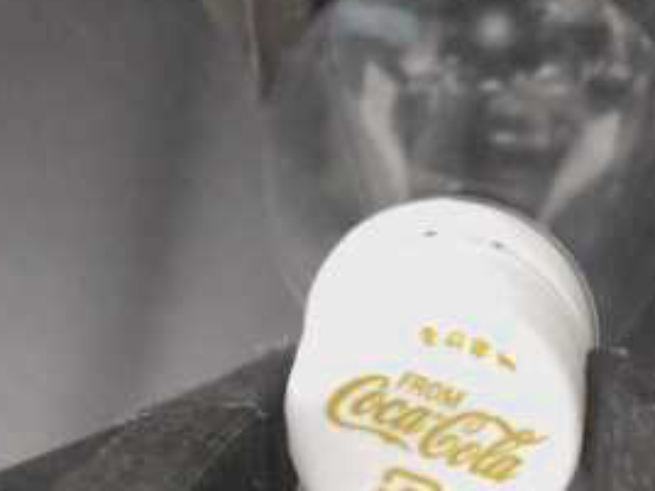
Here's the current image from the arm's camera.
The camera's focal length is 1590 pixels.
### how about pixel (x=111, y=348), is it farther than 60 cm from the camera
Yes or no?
No.

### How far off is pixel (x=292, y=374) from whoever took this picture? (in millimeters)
159 mm.

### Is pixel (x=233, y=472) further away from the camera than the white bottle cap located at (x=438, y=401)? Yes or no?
No.

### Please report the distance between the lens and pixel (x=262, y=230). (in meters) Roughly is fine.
0.38 m.

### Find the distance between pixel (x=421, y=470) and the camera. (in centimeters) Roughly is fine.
16 cm.

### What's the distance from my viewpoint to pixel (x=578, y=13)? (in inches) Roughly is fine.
9 in.

